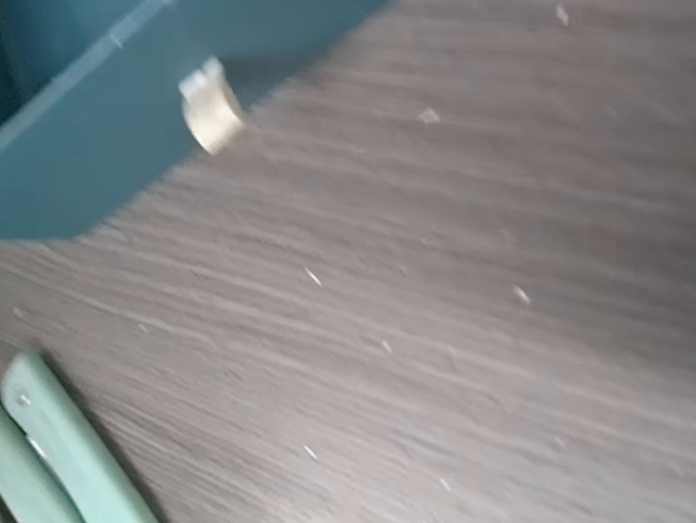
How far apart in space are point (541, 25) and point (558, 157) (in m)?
0.03

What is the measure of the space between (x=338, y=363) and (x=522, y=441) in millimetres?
56

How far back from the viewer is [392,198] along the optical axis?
0.20 meters

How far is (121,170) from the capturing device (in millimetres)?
213

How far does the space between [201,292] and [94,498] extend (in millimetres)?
78

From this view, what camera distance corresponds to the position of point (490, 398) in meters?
0.19

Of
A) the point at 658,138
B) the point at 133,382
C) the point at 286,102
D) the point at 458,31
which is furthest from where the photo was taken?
the point at 133,382

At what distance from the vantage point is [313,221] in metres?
0.21

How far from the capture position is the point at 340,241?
20.9 centimetres

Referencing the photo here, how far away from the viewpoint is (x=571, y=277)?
18.2cm

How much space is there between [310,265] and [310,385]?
3.5 centimetres

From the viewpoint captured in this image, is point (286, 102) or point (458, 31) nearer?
point (458, 31)

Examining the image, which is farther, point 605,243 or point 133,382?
point 133,382

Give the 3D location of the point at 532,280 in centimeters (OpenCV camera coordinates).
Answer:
(4.8, 0.4, 18.6)

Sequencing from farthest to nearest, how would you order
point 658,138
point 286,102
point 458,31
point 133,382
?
point 133,382
point 286,102
point 458,31
point 658,138

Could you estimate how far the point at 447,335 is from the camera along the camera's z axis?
0.20m

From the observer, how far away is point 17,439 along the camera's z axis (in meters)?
0.26

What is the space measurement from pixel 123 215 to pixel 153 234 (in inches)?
0.63

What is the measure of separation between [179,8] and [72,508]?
178 mm

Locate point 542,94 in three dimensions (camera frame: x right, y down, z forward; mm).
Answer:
(52, -43, 185)

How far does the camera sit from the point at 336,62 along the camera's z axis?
21.0 centimetres

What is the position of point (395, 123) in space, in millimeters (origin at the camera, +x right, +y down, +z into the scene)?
(13, -39, 202)
